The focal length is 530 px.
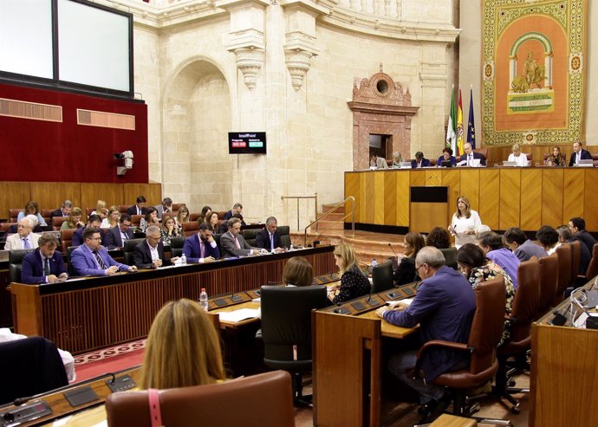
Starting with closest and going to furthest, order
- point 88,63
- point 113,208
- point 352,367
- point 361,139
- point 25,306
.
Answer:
point 352,367 < point 25,306 < point 113,208 < point 88,63 < point 361,139

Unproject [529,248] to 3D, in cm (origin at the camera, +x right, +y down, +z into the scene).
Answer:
(219, 33, 502)

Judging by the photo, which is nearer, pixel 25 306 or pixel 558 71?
pixel 25 306

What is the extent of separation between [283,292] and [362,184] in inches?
314

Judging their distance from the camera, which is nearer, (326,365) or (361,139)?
(326,365)

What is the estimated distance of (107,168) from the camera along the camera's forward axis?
1245cm

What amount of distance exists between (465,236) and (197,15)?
900 cm

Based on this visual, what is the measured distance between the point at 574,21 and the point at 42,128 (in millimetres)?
12757

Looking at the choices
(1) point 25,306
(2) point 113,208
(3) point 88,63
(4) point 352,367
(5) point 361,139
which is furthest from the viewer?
(5) point 361,139

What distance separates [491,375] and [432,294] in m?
0.65

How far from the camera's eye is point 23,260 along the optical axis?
5102mm

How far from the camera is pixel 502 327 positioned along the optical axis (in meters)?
3.34

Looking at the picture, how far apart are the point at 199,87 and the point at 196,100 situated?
34 centimetres

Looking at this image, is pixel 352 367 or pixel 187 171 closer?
pixel 352 367

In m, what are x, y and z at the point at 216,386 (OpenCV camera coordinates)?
(-0.22, 0.46, 1.40)

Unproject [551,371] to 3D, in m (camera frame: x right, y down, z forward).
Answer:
(1.38, 0.86, 2.88)

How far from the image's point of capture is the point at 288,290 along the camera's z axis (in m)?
3.44

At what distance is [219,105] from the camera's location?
1398 centimetres

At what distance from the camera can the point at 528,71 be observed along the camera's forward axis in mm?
13711

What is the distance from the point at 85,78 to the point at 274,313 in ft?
34.0

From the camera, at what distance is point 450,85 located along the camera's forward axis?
49.1 ft

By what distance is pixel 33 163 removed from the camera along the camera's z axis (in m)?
11.1

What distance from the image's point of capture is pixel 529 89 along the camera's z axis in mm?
13695
